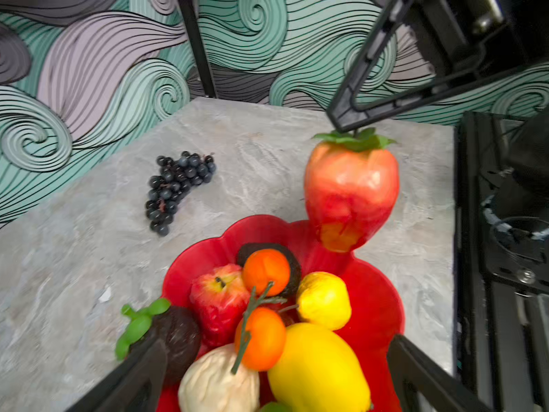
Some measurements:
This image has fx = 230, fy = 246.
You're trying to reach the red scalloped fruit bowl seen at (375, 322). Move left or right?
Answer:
right
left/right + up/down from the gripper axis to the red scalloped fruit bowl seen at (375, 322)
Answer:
9.7 cm to the right, 9.9 cm down
